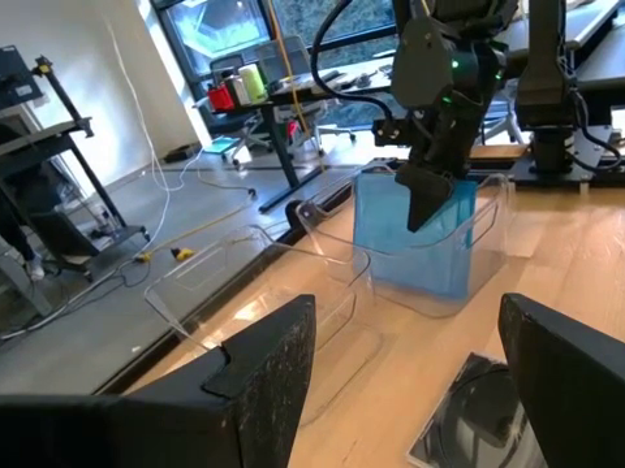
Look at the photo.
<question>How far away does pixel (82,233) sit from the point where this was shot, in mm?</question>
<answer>3395 millimetres</answer>
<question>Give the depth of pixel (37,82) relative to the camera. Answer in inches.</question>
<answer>126.5 inches</answer>
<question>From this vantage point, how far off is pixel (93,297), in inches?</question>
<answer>120.3 inches</answer>
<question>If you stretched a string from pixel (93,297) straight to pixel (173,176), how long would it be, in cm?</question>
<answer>243.5 centimetres</answer>
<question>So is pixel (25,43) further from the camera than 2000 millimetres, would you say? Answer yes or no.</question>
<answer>yes</answer>
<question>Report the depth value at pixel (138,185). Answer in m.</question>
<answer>5.252 metres</answer>
